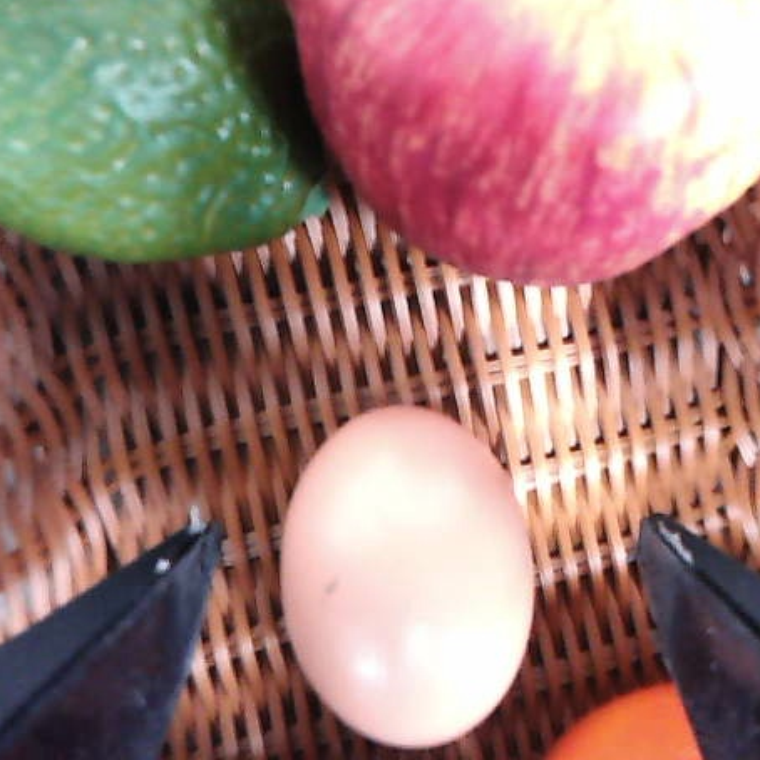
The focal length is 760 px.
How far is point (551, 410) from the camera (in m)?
0.157
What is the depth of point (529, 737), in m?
0.165
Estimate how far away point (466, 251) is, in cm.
10.2
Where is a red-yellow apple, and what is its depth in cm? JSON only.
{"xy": [543, 116], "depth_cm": 7.9}
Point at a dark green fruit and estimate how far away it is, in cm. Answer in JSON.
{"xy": [111, 106], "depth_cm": 9.7}
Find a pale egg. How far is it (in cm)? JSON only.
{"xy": [405, 543], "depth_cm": 11.6}
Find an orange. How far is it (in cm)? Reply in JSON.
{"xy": [643, 725], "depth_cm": 13.1}
